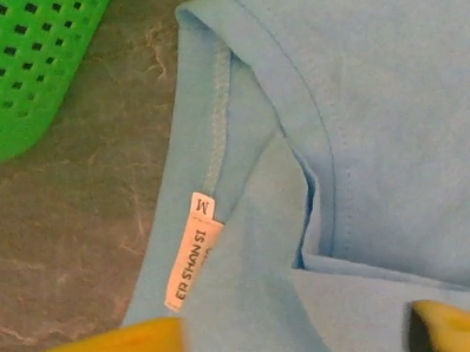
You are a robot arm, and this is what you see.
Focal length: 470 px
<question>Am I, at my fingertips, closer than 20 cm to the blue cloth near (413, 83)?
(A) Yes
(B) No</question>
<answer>(A) Yes</answer>
